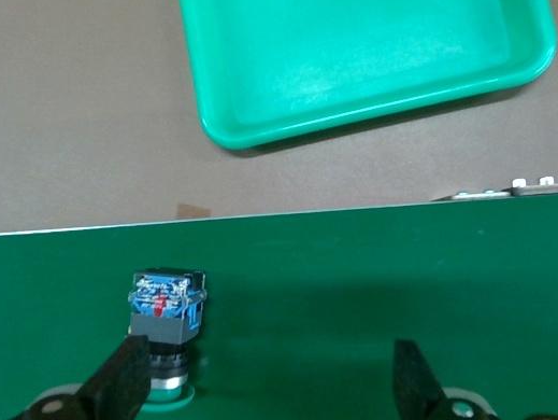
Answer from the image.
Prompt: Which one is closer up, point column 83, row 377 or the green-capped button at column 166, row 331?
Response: Depth-wise, of point column 83, row 377 and the green-capped button at column 166, row 331, the nearer is the green-capped button at column 166, row 331.

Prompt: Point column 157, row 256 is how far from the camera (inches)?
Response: In this image, the depth of point column 157, row 256 is roughly 10.7 inches.

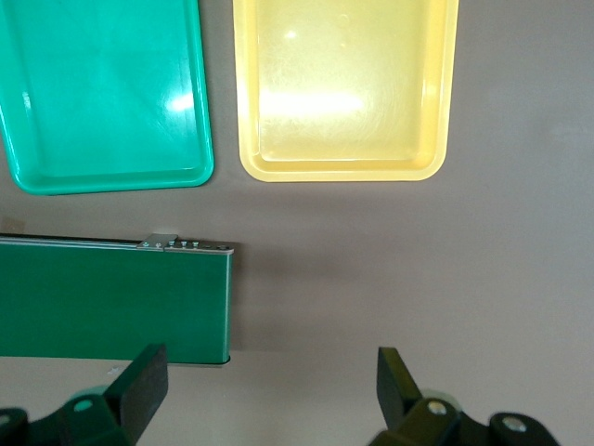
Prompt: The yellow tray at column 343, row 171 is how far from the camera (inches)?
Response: In this image, the depth of the yellow tray at column 343, row 171 is roughly 18.5 inches.

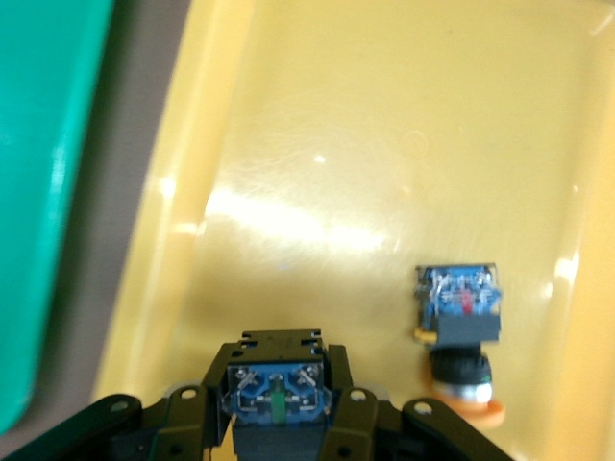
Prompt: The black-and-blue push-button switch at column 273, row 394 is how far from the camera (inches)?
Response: In this image, the depth of the black-and-blue push-button switch at column 273, row 394 is roughly 4.8 inches.

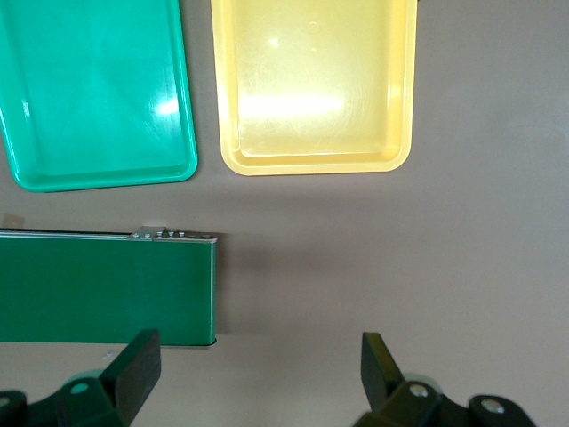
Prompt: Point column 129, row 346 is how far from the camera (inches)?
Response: In this image, the depth of point column 129, row 346 is roughly 5.2 inches.

